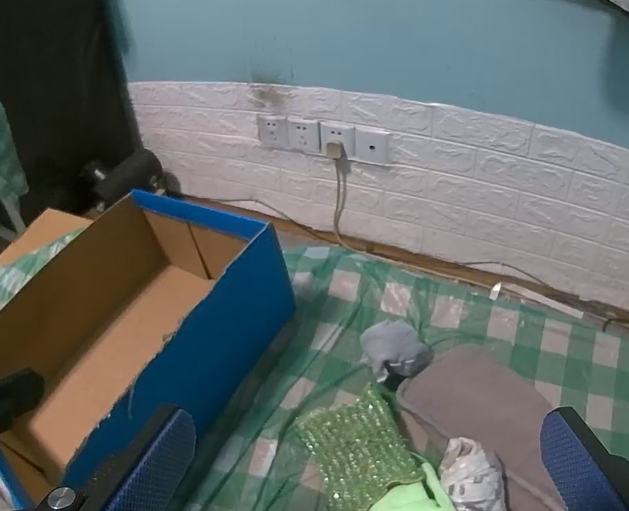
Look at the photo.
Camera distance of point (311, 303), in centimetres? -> Somewhere near 43.7 centimetres.
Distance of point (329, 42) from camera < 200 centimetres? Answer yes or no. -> Yes
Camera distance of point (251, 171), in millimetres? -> I'd say 1111 millimetres.
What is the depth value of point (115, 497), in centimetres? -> 6.7 centimetres, roughly.
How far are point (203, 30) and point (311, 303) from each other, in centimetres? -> Approximately 79.8 centimetres.
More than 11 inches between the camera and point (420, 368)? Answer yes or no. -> Yes
